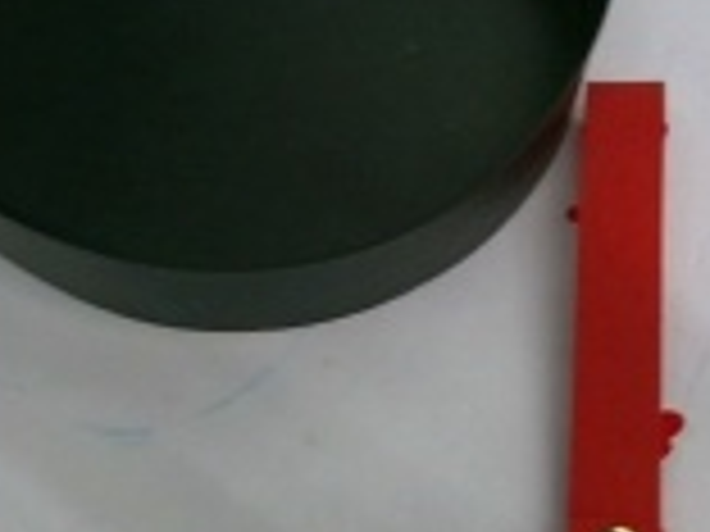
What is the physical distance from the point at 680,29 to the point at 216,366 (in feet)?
0.432

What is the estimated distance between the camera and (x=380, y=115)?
21.6 cm

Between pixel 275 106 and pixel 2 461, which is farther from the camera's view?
pixel 275 106

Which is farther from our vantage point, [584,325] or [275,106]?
[275,106]

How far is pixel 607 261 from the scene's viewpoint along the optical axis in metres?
0.191

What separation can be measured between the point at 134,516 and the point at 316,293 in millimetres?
52

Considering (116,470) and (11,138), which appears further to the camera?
(11,138)

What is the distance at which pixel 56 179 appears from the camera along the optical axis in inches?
8.25

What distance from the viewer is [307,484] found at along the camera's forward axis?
0.182m

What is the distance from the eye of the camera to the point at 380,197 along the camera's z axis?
0.208 metres

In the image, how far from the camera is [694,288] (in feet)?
0.659

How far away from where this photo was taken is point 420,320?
0.197 m

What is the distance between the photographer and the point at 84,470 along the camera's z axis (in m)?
0.183

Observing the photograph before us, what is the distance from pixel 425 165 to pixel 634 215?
0.045 metres

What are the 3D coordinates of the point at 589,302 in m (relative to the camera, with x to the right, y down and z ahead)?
(0.044, 0.007, 0.188)

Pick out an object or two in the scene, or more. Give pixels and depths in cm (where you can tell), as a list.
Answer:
- red strap (616, 334): 18.5 cm
- tray (289, 266)

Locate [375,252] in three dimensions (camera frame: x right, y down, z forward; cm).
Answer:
(0.4, -0.2, 17.4)

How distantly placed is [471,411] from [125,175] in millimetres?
88
